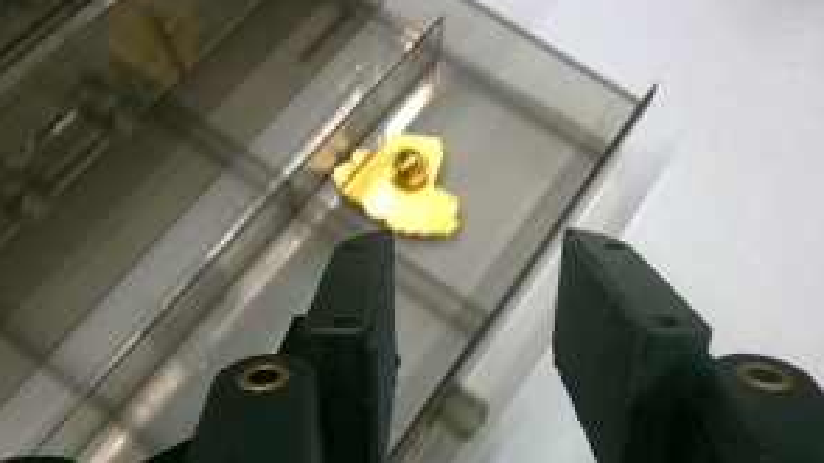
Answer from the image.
How wide does the small gold pin at 382,178 measure? Answer in a sentence.
Answer:
The physical width of the small gold pin at 382,178 comes out to 30 millimetres.
Range to the small gold pin at 382,178? Answer in a sentence.
Answer:
The photo places the small gold pin at 382,178 at a depth of 185 millimetres.
